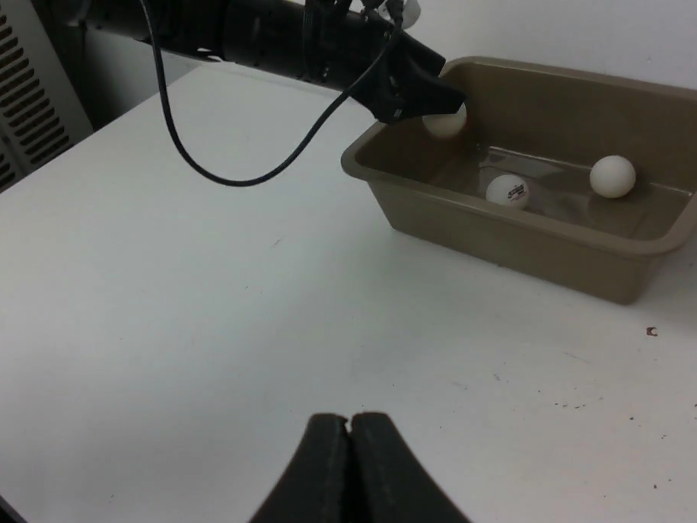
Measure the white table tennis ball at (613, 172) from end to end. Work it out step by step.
Real span ~ 3.9 cm
Opposite edges: (613, 156), (613, 198)
Span in pixels = 198 - 156 = 42 px
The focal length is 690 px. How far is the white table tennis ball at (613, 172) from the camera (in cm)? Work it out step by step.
Depth = focal length * real span / span in pixels = 690 * 3.9 / 42 = 64.1 cm
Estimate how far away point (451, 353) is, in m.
0.572
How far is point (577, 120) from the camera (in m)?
0.690
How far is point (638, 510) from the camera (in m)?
0.449
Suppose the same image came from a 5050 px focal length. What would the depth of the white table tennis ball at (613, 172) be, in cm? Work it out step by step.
Depth = focal length * real span / span in pixels = 5050 * 3.9 / 42 = 468.9 cm
